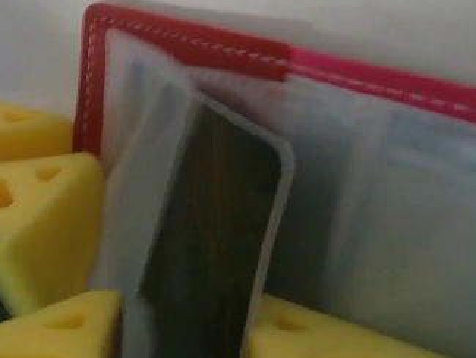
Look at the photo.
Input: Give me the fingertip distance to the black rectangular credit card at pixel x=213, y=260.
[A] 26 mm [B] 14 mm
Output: B
